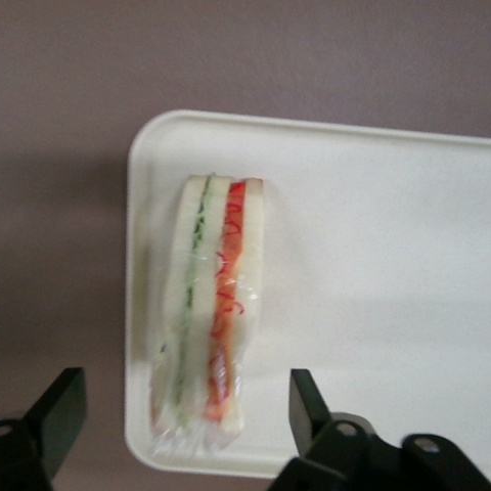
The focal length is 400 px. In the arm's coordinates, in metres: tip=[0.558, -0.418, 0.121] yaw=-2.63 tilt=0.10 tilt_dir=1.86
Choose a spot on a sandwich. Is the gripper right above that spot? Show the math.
Sandwich: at (208, 307)
Where the gripper would land: (195, 345)
Gap right in the image ~ 0.007 m
Gap up in the image ~ 0.016 m
Image right, in the arm's axes = (cos(yaw), sin(yaw)) = (cos(-2.63), sin(-2.63)) = (-0.872, -0.490)
Image up, in the arm's axes = (-sin(yaw), cos(yaw)) = (0.490, -0.872)
Move = gap right * image right + gap up * image up = 0.007 * (-0.872, -0.490) + 0.016 * (0.490, -0.872) = (0.002, -0.017) m
Goal = tip + move = (0.558, -0.418) + (0.002, -0.017) = (0.560, -0.435) m
Length of the move = sqrt(0.002**2 + (-0.017)**2) = 0.017 m
Lined up (within 0.02 m)? 0.017 < 0.02, so yes
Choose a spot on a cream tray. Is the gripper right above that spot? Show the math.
Cream tray: at (381, 307)
Where the gripper would land: (195, 345)
Gap right in the image ~ 0.122 m
Gap up in the image ~ -0.018 m, ignoring height (the point only appears above the landing spot because of the viewpoint)
Image right, in the arm's axes = (cos(yaw), sin(yaw)) = (cos(-2.63), sin(-2.63)) = (-0.872, -0.490)
Image up, in the arm's axes = (-sin(yaw), cos(yaw)) = (0.490, -0.872)
Move = gap right * image right + gap up * image up = 0.122 * (-0.872, -0.490) + (-0.018) * (0.490, -0.872) = (-0.115, -0.044) m
Goal = tip + move = (0.558, -0.418) + (-0.115, -0.044) = (0.443, -0.462) m
Length of the move = sqrt((-0.115)**2 + (-0.044)**2) = 0.123 m
Lined up (within 0.02 m)? 0.123 >= 0.02, so no
